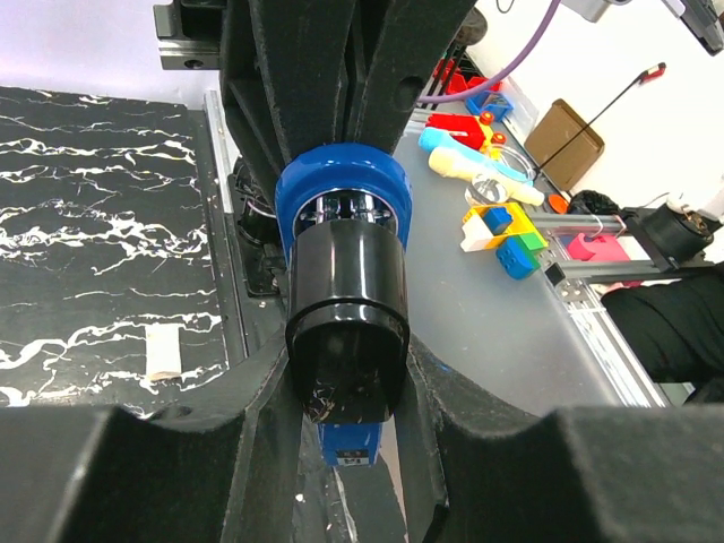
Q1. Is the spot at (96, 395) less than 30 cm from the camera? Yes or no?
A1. no

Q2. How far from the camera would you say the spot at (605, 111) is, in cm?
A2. 224.4 cm

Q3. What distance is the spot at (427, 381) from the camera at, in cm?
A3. 9.0 cm

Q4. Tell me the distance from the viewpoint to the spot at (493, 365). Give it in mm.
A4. 581 mm

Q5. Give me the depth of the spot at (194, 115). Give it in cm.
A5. 66.6 cm

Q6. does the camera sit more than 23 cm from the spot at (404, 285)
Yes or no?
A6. no

